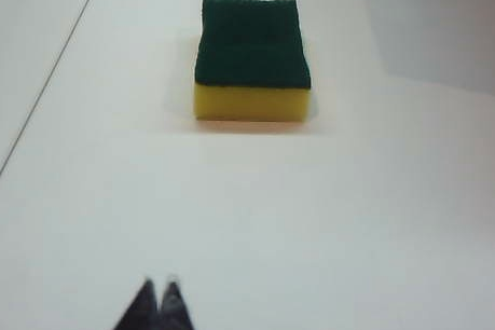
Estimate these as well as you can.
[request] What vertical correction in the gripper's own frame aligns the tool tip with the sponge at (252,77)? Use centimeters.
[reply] 4.8 cm down
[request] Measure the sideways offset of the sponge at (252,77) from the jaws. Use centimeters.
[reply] 3.4 cm right
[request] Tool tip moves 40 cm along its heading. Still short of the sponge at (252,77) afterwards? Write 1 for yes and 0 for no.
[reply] 0
